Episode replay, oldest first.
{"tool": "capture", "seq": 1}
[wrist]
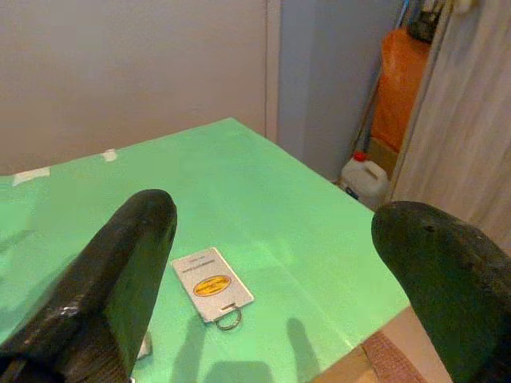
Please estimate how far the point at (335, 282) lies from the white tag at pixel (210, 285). 11.6 cm
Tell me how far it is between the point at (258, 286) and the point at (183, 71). 66.7 cm
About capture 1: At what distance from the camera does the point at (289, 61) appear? 88.3 cm
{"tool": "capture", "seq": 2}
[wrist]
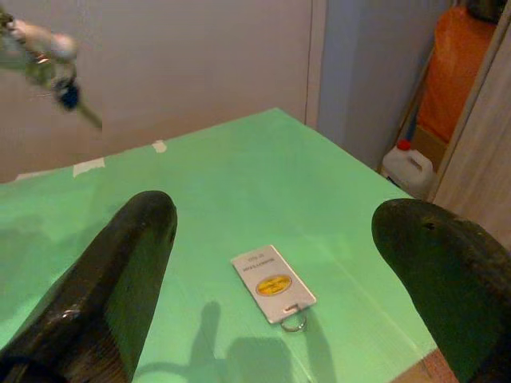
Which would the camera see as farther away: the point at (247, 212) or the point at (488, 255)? the point at (247, 212)
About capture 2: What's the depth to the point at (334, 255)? 33.1 cm
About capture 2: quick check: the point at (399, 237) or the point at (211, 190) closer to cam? the point at (399, 237)
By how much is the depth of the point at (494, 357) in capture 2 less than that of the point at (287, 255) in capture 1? 27.0 cm
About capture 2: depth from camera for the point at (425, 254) 7.8 cm
